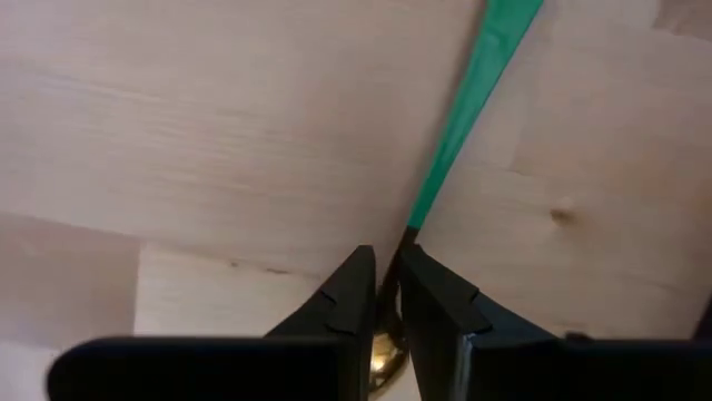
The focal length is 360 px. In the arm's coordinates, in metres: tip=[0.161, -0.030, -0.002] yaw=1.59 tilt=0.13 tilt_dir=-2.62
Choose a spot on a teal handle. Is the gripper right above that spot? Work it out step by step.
Teal handle: pixel (483, 77)
Spot straight below the gripper: (389, 251)
Error right in the image ≈ 0.025 m
Error up in the image ≈ 0.054 m
Image right, in the arm's axes = (cos(yaw), sin(yaw)) = (cos(1.59), sin(1.59)) = (-0.019, 1.000)
Image up, in the arm's axes = (-sin(yaw), cos(yaw)) = (-1.000, -0.019)
Move = error right × image right + error up × image up = 0.025 × (-0.019, 1.000) + 0.054 × (-1.000, -0.019) = (-0.054, 0.024) m
New position = tip + move = (0.161, -0.030) + (-0.054, 0.024) = (0.107, -0.006) m
Distance to move = √((-0.054)² + 0.024²) = 0.059 m
Lined up (within 0.02 m)? 0.059 ≥ 0.02, so no
